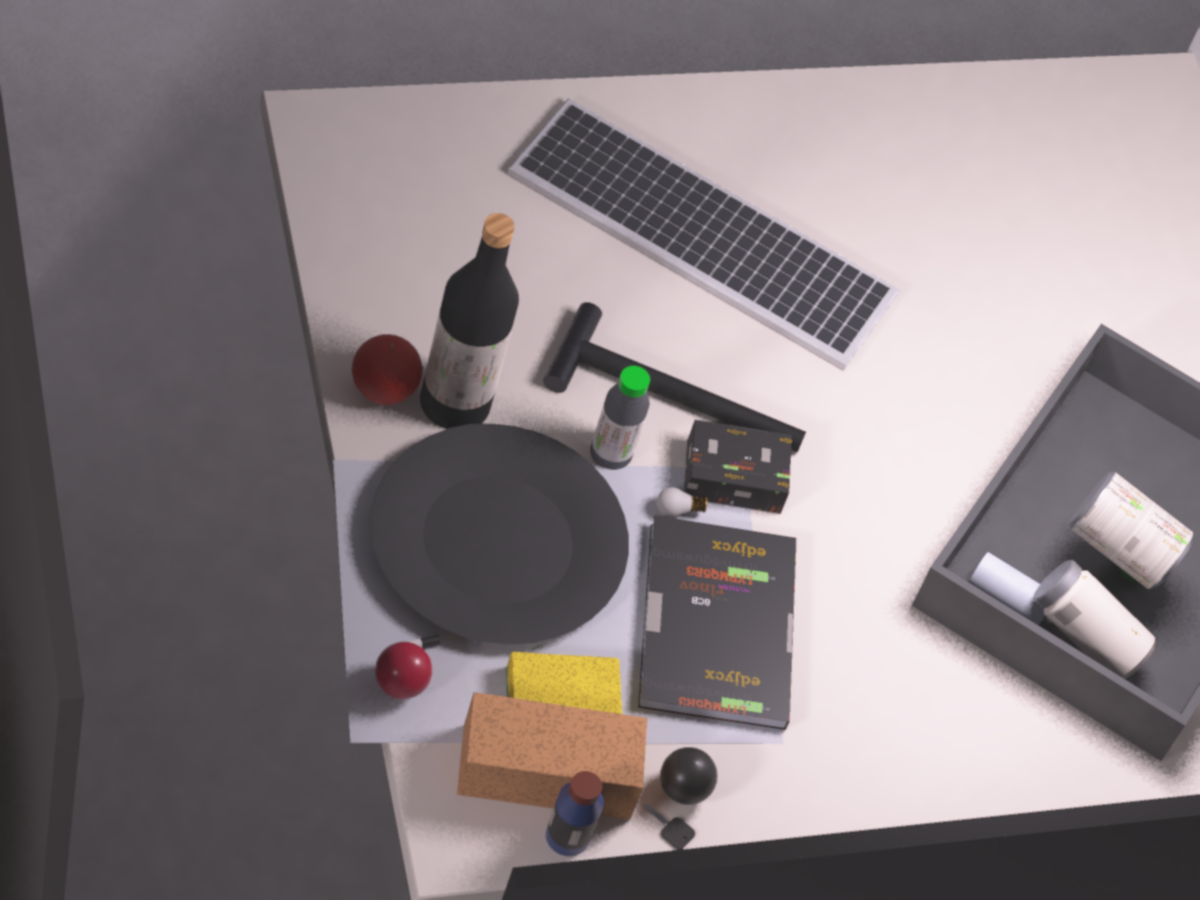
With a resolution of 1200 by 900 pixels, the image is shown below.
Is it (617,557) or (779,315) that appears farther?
(779,315)

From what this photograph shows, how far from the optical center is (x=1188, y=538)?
3313mm

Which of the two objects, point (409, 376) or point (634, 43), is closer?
point (409, 376)

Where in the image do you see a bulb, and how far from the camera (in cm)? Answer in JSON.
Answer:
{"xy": [679, 503], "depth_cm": 333.9}

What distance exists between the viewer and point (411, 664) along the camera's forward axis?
314.1 cm

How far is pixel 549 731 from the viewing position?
3113 mm

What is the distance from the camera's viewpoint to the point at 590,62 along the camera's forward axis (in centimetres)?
461.9

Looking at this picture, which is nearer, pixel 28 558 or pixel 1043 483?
pixel 28 558

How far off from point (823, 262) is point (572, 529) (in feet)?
1.54

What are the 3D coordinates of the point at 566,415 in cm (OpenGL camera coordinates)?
(-3.5, 3.6, -341.1)

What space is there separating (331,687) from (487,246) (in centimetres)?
96.8

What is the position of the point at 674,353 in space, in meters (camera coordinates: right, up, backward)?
(0.080, 0.104, -3.483)

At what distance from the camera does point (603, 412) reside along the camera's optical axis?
3327 millimetres

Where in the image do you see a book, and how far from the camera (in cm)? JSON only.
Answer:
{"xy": [718, 623], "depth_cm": 327.6}

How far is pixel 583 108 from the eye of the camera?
3638 mm

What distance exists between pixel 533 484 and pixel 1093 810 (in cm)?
81.5

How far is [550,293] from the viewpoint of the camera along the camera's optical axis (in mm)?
3499

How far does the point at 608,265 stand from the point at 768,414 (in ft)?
0.81

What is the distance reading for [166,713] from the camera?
3904 mm
